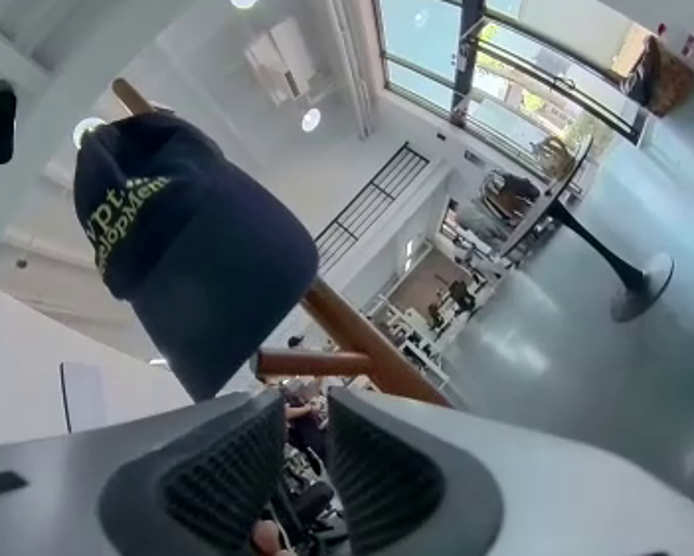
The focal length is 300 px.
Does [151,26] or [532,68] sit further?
[532,68]

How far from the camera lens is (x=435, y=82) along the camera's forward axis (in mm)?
4903

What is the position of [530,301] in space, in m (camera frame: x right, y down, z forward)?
(3.078, 0.440, 4.773)

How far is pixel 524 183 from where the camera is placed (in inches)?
196.13

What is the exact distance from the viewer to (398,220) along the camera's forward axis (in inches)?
260.10

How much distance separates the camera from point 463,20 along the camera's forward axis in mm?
3297

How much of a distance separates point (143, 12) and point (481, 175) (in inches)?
248.78

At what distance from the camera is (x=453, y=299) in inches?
284.57

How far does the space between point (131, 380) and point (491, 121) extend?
6.938 meters

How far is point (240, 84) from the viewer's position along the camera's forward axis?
4632 millimetres

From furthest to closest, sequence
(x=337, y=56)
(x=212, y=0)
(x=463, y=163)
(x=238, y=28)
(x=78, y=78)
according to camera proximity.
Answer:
(x=463, y=163)
(x=337, y=56)
(x=238, y=28)
(x=212, y=0)
(x=78, y=78)

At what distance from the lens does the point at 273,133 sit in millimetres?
6227

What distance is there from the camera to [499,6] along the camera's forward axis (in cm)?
286.3

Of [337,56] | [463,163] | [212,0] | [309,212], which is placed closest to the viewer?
[212,0]

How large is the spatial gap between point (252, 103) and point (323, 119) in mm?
1827

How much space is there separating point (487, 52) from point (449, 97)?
150.1 cm

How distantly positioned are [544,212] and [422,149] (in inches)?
238.04

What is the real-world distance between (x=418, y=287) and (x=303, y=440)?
18.528 feet

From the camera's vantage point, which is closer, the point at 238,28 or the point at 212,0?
the point at 212,0

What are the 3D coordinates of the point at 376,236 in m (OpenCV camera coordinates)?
(0.672, -0.917, 6.658)

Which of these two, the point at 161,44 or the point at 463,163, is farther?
the point at 463,163

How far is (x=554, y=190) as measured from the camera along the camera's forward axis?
1.292 metres

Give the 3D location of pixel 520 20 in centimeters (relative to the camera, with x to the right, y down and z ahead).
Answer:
(240.8, -317.5, 284.9)
